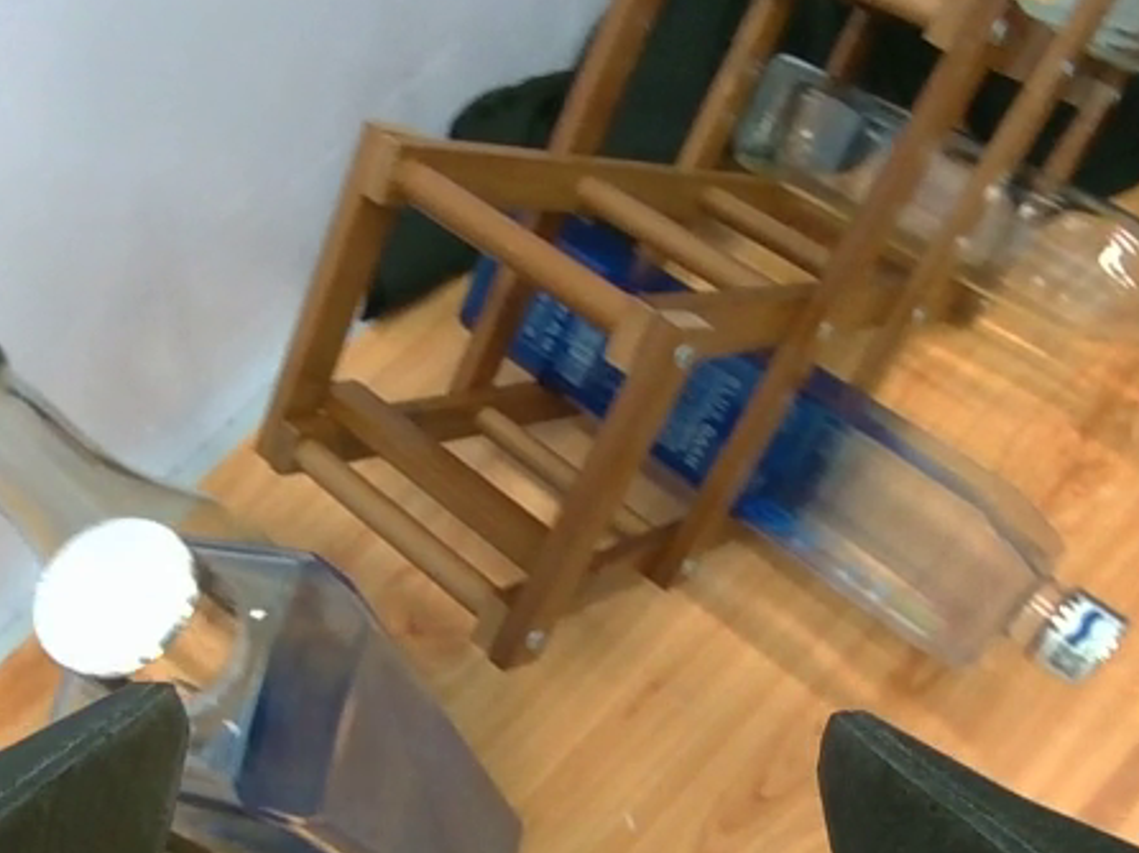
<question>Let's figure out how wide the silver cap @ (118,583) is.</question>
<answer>3.3 centimetres</answer>
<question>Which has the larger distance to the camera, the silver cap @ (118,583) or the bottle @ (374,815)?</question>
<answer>the bottle</answer>
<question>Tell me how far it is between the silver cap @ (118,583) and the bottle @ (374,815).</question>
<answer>10.5 centimetres</answer>
